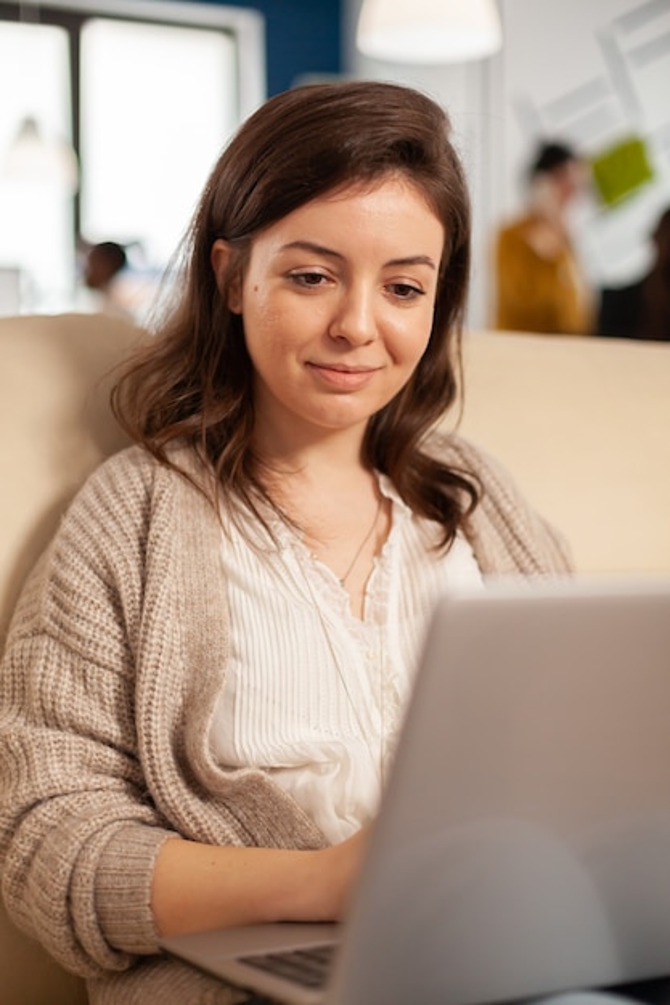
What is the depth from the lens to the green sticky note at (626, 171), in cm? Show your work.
Edge pixels: (594, 186), (649, 156)
Physical size parallel to the image plane ~ 28.7 cm
Apparent size = sqrt((649 - 594)**2 + (186 - 156)**2) = 63 px
Focal length ~ 1560 px
Distance = focal length * physical size / apparent size = 1560 * 28.7 / 63 = 710.7 cm
